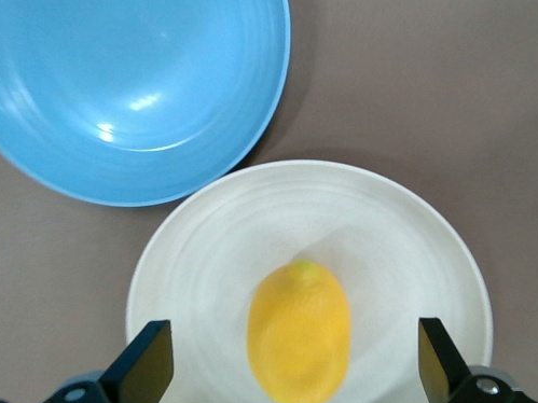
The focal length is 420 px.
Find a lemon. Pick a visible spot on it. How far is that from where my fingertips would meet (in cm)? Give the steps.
Where the fingertips would meet: at (295, 326), depth: about 16.4 cm
Lemon: at (300, 335), depth: about 22.1 cm
Forward = object depth - fingertip depth = 22.1 - 16.4 = 5.7 cm
Right of the fingertips: about -0.1 cm
Down from the fingertips: about 2.6 cm
Total distance = sqrt(forward^2 + right^2 + down^2) = sqrt(5.7^2 + (-0.1)^2 + 2.6^2) = 6.3 cm
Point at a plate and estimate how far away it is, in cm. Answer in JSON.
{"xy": [407, 238], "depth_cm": 26.2}
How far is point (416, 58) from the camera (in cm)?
25.7
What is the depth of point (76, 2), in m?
0.252
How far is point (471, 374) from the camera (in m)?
0.115
